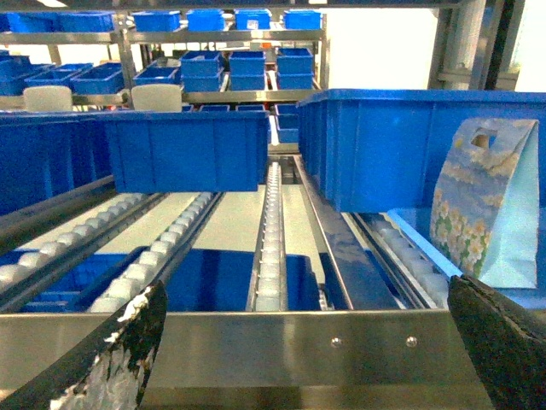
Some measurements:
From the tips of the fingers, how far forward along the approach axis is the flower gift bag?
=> 0.203 m.
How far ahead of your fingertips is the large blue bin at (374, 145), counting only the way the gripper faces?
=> 0.380 m.
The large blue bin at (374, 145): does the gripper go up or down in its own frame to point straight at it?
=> Down.
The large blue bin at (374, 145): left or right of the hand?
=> Right.
